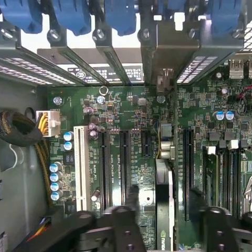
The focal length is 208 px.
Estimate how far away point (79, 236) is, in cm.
8.6
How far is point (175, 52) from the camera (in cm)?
10.0
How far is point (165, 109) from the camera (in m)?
0.203
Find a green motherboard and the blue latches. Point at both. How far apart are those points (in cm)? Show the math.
Green motherboard: at (130, 121), depth ≈ 20.3 cm
Blue latches: at (121, 15), depth ≈ 8.2 cm
Difference in the image plane ≈ 3.9 cm
Depth difference = 20.3 - 8.2 = 12.1 cm
Total distance = sqrt(difference in the image plane^2 + depth difference^2) = sqrt(3.9^2 + 12.1^2) = 12.7 cm
